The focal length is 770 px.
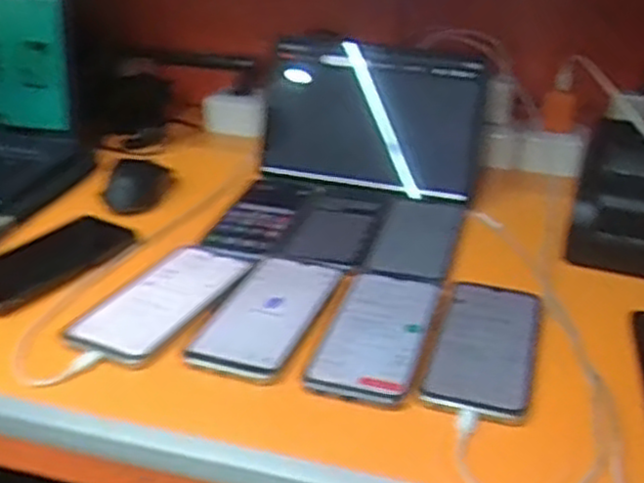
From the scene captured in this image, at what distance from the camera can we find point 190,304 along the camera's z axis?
2.153 feet

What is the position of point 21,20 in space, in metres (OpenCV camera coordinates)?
(-0.337, -0.248, 0.872)

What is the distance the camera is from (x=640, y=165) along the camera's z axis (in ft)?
2.425

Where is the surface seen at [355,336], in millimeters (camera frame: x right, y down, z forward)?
(26, 75, 599)

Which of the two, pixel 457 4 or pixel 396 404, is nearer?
pixel 396 404

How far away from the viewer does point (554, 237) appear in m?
0.789

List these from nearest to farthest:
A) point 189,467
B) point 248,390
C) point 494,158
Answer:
point 189,467 < point 248,390 < point 494,158

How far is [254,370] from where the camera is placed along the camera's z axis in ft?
1.859

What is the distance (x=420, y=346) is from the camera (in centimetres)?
59.7

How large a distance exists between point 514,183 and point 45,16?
22.66 inches

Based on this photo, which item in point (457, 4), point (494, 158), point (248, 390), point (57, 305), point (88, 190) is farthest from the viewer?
point (457, 4)

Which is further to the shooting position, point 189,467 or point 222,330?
point 222,330

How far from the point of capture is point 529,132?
90.9 cm

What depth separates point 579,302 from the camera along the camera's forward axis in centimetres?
73.1

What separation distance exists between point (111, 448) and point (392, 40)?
0.668 m

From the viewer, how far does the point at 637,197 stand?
71.1 centimetres

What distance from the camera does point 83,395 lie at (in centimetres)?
56.3

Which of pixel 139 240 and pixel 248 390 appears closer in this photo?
pixel 248 390

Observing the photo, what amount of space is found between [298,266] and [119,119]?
1.581 ft

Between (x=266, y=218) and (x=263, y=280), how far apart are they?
0.123 m

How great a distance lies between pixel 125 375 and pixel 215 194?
0.310m

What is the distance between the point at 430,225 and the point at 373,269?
131 millimetres

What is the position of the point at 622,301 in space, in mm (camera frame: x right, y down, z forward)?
(281, 56, 707)
